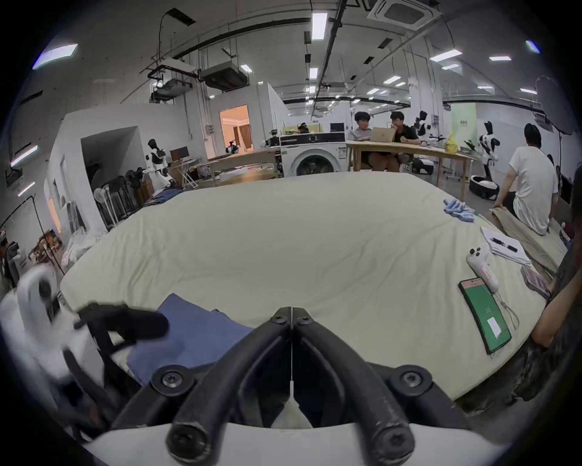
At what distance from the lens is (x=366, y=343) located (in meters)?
0.19

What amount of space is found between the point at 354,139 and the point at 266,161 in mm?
1374

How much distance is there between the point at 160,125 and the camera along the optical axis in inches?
142.60

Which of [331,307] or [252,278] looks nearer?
[331,307]

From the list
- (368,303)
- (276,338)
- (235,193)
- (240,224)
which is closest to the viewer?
(276,338)

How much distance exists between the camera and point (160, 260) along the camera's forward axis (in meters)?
0.40

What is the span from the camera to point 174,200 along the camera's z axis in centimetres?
98.0

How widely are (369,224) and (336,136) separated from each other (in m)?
1.20

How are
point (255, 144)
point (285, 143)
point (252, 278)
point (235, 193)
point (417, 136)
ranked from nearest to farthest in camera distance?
point (252, 278) → point (235, 193) → point (285, 143) → point (417, 136) → point (255, 144)

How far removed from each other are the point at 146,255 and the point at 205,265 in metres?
0.27

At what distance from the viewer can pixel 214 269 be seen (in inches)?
14.17

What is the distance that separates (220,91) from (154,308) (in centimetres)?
717.9

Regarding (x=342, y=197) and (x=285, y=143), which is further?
(x=285, y=143)

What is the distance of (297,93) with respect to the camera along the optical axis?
5.92 meters

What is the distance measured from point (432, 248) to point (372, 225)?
0.18 metres

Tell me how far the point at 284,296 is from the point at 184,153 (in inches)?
238.78

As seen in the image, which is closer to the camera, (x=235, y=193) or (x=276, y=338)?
(x=276, y=338)

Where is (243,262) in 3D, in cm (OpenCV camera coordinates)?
(-10.7, 6.6, 37.4)

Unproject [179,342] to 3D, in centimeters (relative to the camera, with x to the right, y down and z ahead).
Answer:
(-17.2, 16.8, 19.4)

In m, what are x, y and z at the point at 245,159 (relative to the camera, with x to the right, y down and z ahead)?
(-0.446, -0.718, 1.539)

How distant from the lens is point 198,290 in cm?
30.7

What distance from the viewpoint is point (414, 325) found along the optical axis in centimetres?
19.0

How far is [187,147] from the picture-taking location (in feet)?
15.22
